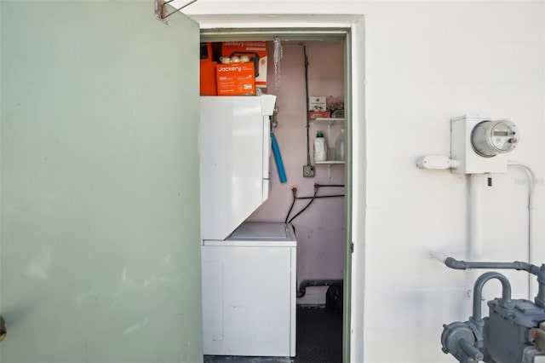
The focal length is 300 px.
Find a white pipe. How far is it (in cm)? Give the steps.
Position in the image: (530, 221)
Opposite edges: (523, 164), (531, 297)
Span in pixels = √((531 − 523)² + (297 − 164)²) = 133 px
Physical span ≈ 73.8 cm
Depth = focal length × physical span / span in pixels = 300 × 73.8 / 133 = 166.5 cm
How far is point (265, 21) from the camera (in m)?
1.736
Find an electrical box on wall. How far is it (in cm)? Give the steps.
Position in the image: (481, 144)
Opposite edges: (450, 151), (518, 135)
Span in pixels = √((518 − 450)² + (151 − 135)²) = 70 px
Physical span ≈ 35.4 cm
Depth = focal length × physical span / span in pixels = 300 × 35.4 / 70 = 151.7 cm
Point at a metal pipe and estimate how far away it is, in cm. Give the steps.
Position in the image: (480, 291)
Opposite edges: (472, 317), (503, 275)
Span in pixels = √((503 − 472)² + (317 − 275)²) = 52 px
Physical span ≈ 24.9 cm
Depth = focal length × physical span / span in pixels = 300 × 24.9 / 52 = 143.7 cm
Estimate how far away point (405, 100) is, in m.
1.670
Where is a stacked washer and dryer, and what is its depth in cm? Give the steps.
Position in the image: (238, 243)
Opposite edges: (231, 97), (254, 355)
Span in pixels = √((254 − 231)² + (355 − 97)²) = 259 px
Physical span ≈ 192.8 cm
Depth = focal length × physical span / span in pixels = 300 × 192.8 / 259 = 223.3 cm
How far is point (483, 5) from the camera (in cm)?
165.2
